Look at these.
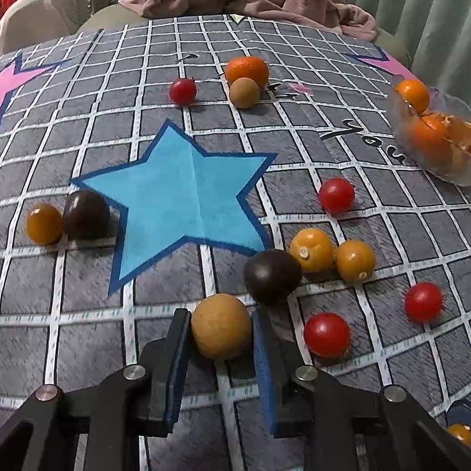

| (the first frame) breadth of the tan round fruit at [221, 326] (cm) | 2 |
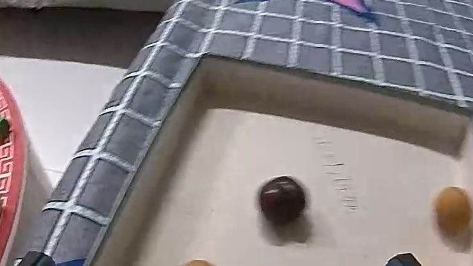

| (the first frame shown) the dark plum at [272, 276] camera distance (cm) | 12 |
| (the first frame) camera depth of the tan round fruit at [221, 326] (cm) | 11 |
